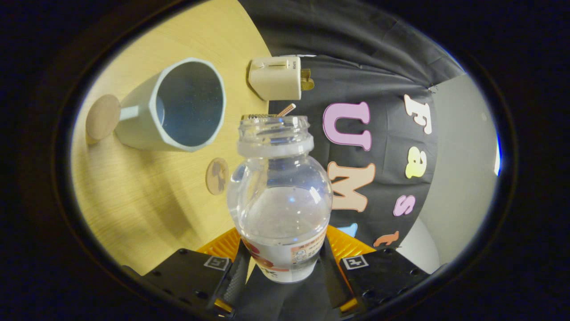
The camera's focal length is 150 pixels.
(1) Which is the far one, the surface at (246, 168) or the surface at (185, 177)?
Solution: the surface at (185, 177)
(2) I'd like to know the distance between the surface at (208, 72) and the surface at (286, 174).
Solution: 0.099 m
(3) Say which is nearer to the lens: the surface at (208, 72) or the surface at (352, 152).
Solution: the surface at (208, 72)
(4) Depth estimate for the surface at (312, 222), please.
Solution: 0.078 m
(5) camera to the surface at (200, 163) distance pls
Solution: 0.206 m
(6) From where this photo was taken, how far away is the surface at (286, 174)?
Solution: 0.079 m
